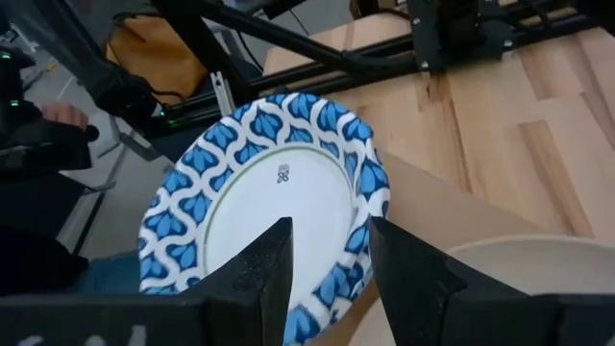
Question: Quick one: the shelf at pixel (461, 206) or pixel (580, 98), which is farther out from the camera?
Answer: pixel (580, 98)

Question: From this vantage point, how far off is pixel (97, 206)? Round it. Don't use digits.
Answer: two hundred fourteen centimetres

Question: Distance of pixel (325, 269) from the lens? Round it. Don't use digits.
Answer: nineteen centimetres

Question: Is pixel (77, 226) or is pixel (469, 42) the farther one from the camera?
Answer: pixel (77, 226)

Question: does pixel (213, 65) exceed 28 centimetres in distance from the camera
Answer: yes

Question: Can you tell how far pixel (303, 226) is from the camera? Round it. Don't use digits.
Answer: twenty-two centimetres

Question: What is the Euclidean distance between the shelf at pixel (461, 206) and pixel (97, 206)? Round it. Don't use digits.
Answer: two hundred forty-nine centimetres

